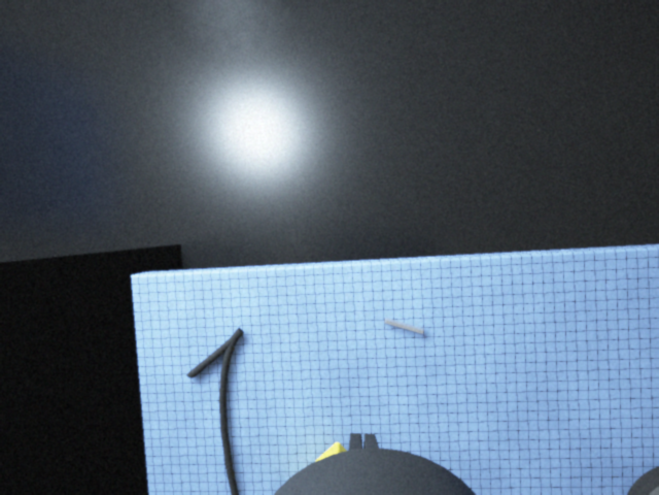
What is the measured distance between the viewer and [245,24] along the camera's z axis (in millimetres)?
1215

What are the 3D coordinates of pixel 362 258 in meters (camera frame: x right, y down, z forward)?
(0.095, 0.031, 1.222)

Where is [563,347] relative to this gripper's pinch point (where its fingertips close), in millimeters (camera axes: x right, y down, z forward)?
(179, 3, 183)

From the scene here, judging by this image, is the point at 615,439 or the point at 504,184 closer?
the point at 615,439

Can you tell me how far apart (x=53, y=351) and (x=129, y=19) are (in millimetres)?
985

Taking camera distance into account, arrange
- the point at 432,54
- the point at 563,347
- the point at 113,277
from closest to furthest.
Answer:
the point at 563,347 < the point at 113,277 < the point at 432,54

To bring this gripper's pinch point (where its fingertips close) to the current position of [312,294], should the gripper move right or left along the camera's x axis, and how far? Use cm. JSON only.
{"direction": "left", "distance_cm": 2.7}

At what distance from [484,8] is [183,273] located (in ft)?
3.839

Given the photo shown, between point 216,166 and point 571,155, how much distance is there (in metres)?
0.987

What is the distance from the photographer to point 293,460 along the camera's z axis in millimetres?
373

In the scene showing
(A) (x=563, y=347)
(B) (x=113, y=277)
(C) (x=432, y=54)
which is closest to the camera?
(A) (x=563, y=347)

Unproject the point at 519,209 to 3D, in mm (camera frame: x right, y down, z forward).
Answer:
(523, -103, 1182)

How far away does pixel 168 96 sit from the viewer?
1.242 metres

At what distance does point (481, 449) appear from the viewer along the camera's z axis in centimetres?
36.0

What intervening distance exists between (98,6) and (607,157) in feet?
4.896

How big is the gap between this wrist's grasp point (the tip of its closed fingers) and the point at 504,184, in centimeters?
114.4

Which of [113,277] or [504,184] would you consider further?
[504,184]

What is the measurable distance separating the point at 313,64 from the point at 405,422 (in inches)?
42.36

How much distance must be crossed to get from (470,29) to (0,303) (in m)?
1.223

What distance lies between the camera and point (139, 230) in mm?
1269

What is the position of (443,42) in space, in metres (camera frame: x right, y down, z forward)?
(0.312, -0.560, 1.176)

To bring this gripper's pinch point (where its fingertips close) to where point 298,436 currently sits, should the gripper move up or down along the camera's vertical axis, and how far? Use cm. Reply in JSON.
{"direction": "down", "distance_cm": 8.6}

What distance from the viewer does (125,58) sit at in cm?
124.7

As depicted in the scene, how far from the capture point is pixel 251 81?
122.1cm

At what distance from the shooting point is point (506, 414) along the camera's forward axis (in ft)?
1.171

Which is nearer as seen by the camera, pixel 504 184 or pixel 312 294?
pixel 312 294

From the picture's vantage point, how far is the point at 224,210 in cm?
124.6
